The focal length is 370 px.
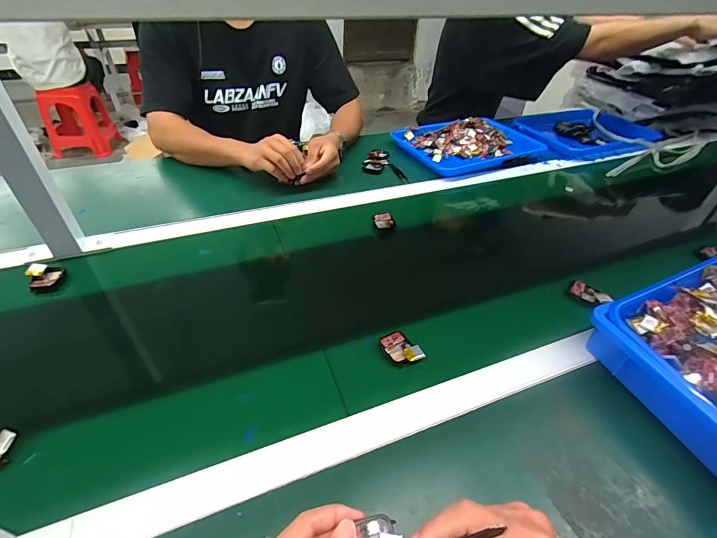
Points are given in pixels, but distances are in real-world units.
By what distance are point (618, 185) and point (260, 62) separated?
1081mm

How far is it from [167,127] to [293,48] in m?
0.352

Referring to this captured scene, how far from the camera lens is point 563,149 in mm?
967

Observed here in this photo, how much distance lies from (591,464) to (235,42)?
992 mm

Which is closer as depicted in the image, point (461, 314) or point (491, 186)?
point (461, 314)

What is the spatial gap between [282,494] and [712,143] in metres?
1.415

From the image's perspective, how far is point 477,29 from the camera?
3.195 ft

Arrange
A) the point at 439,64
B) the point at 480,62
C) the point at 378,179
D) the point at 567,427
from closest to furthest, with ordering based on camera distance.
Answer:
the point at 567,427, the point at 378,179, the point at 480,62, the point at 439,64

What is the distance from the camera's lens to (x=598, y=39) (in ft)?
2.867

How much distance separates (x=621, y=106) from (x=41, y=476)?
4.773 ft

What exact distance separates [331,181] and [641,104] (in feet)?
3.012

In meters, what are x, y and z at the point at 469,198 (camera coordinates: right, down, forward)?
(0.386, -0.245, 1.299)

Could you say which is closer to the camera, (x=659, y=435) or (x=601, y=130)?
(x=659, y=435)

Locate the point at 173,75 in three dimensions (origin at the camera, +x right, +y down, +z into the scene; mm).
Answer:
(-413, -432, 834)

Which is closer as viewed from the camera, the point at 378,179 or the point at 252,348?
the point at 378,179

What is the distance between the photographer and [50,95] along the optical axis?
2.092 m

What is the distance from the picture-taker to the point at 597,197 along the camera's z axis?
1.207 metres

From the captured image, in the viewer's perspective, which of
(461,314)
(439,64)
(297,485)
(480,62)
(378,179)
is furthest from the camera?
(439,64)

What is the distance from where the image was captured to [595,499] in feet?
1.160

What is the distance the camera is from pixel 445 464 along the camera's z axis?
0.367 metres

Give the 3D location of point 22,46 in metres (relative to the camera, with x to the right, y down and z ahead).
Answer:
(-1.759, -1.166, 1.953)

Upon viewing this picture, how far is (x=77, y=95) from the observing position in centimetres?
215.8

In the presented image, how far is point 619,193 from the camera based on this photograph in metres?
1.168
